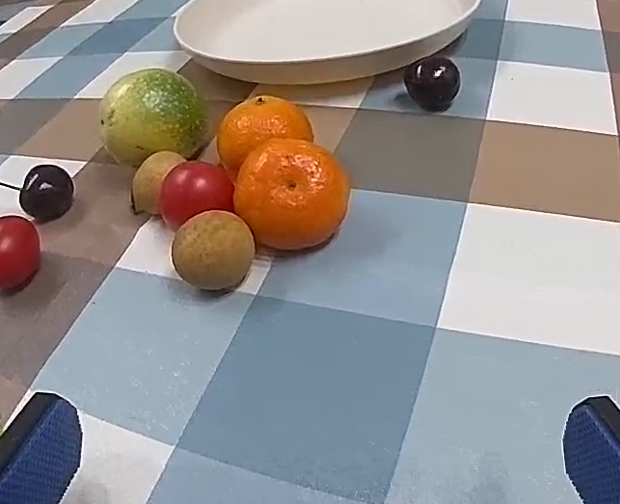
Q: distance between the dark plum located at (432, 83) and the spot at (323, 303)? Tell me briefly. approx 13.3cm
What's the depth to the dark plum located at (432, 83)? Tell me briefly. Approximately 27.3cm.
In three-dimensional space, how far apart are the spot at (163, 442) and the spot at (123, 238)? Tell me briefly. Just about 10.4cm.
